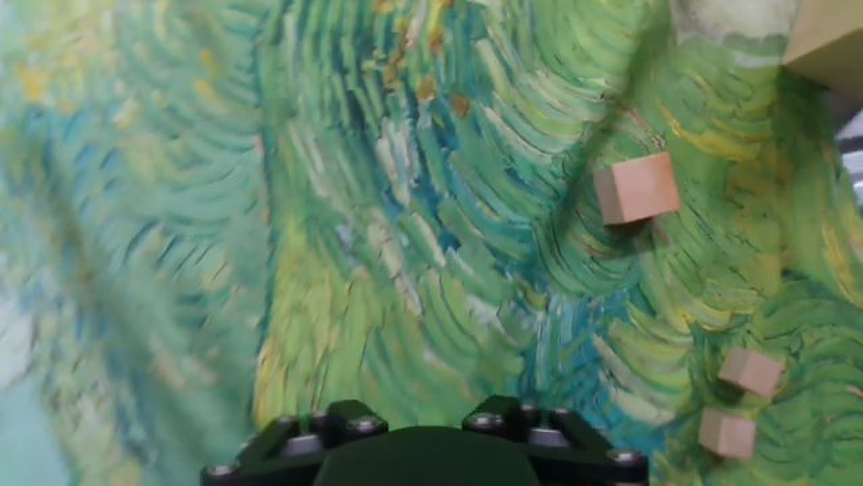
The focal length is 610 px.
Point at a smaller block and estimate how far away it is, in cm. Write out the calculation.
Location: (750, 370)
Endpoints: (743, 389), (758, 353)
Apparent size = sqrt((758 - 743)^2 + (389 - 353)^2) = 39 px
Physical size: about 2.1 cm
Distance from the camera = focal length * physical size / apparent size = 610 * 2.1 / 39 = 32.8 cm
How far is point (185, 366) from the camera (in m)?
0.317
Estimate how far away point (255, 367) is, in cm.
32.3
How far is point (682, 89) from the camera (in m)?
0.356
